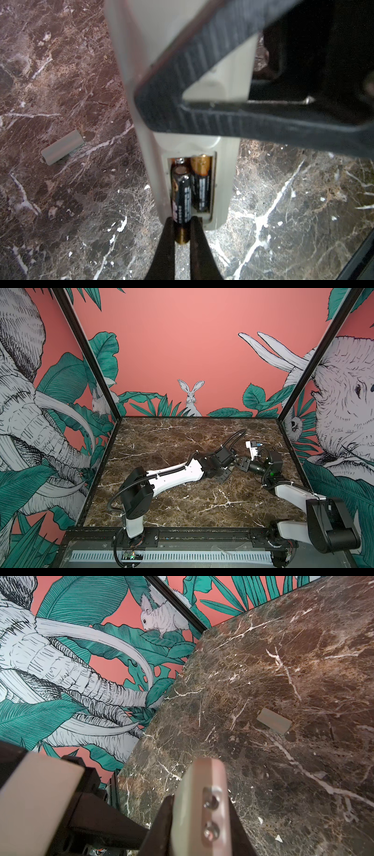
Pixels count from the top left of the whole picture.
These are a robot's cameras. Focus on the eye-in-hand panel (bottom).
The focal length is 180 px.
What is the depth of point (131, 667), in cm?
77.4
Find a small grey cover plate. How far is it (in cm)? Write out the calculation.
Position in the image: (274, 721)
Endpoints: (260, 712), (288, 729)
Span in pixels = √((288 - 260)² + (729 - 712)²) = 33 px
Real span ≈ 5.1 cm
Depth = focal length × real span / span in pixels = 180 × 5.1 / 33 = 27.8 cm
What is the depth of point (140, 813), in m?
0.46
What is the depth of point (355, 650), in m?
0.25
